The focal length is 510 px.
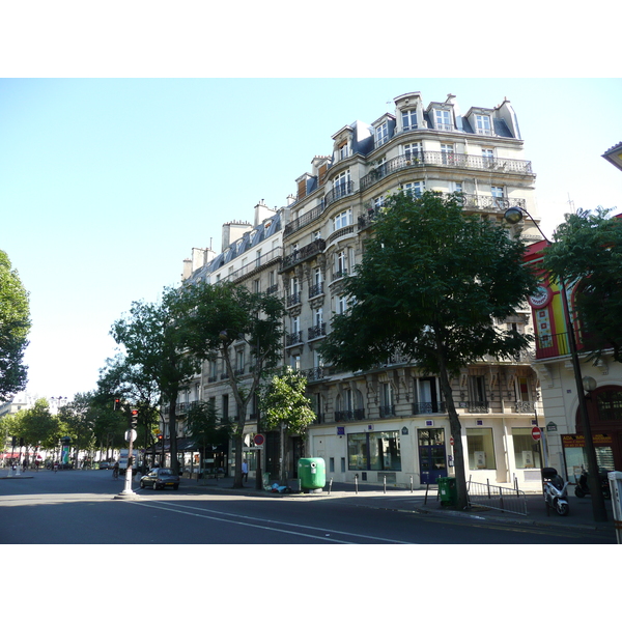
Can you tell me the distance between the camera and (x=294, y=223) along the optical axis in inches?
1610

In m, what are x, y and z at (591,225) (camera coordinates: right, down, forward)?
(7.30, -2.23, 13.37)

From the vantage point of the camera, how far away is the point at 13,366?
39438 millimetres

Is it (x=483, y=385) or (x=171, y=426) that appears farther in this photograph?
(x=171, y=426)

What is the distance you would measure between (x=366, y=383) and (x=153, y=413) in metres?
26.4

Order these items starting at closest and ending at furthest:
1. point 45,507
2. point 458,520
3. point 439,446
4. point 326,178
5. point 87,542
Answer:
point 87,542
point 458,520
point 45,507
point 439,446
point 326,178

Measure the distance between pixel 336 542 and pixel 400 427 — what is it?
1959 centimetres

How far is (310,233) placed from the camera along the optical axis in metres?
39.0

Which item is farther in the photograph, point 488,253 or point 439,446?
point 439,446

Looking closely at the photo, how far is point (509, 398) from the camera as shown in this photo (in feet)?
96.4

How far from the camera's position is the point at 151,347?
41688 mm

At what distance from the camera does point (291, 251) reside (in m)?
41.0

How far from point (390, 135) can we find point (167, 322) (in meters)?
22.5

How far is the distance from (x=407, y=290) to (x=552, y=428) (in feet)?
34.6

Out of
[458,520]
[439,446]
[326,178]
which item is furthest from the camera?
[326,178]

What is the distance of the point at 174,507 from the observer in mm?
18391

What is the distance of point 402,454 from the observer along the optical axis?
94.0 ft

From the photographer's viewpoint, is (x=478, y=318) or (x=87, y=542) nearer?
(x=87, y=542)

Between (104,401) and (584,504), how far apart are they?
38.9 metres

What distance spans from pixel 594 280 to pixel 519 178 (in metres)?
21.0

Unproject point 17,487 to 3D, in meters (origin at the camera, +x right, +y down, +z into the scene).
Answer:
(-18.52, 11.14, 32.38)

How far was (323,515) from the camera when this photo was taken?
15719 millimetres

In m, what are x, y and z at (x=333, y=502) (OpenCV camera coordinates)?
(0.93, 7.97, 21.41)
